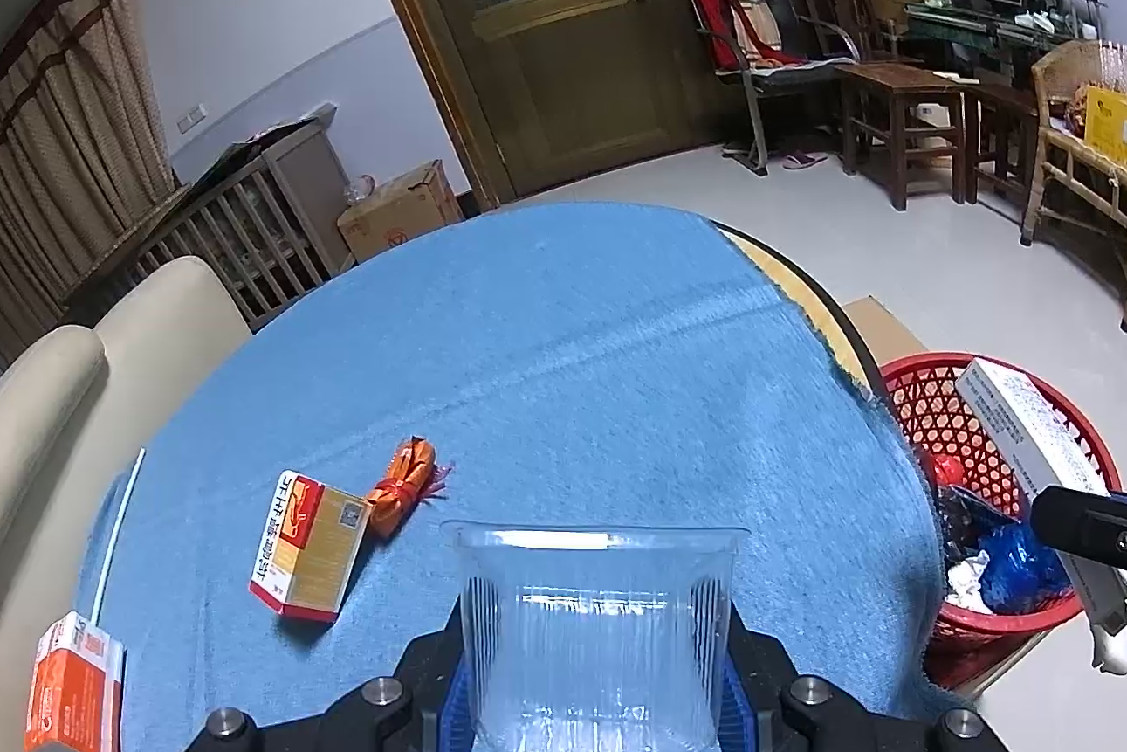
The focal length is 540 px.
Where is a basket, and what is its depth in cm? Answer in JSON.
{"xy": [931, 387], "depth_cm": 38.2}
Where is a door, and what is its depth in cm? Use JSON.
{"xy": [573, 11], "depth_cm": 187.6}
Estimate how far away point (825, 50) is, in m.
1.840
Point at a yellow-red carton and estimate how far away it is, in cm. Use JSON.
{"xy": [308, 548], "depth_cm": 27.9}
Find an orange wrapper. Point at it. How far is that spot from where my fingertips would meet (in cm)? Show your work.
Where the fingertips would meet: at (587, 593), depth ≈ 13.1 cm
Orange wrapper: at (404, 474), depth ≈ 33.8 cm
Forward = object depth − fingertip depth = 33.8 − 13.1 = 20.7 cm
Right of the fingertips ≈ -12.0 cm
Down from the fingertips ≈ -2.1 cm
Straight-line distance = √(forward² + right² + down²) = √(20.7² + (-12.0)² + (-2.1)²) = 24.0 cm
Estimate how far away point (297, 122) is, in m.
1.779
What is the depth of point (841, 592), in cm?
23.1
